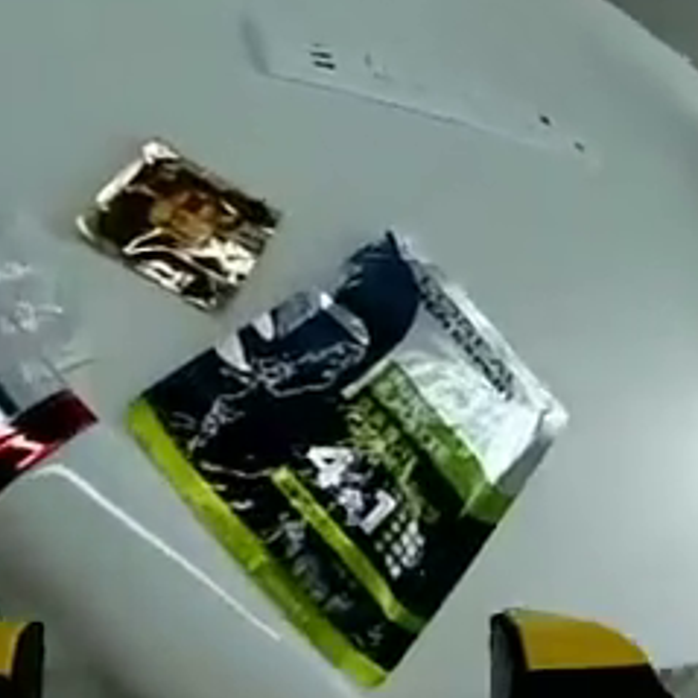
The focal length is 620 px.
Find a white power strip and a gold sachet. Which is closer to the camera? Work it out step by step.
White power strip: pixel (416, 91), depth ≈ 35.0 cm
Gold sachet: pixel (176, 220), depth ≈ 22.5 cm
Comparison: 22.5 < 35.0
Closer: gold sachet
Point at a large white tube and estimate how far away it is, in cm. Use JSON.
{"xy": [176, 620], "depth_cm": 12.4}
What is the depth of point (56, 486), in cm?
12.8
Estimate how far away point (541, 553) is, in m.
0.217
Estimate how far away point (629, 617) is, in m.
0.220
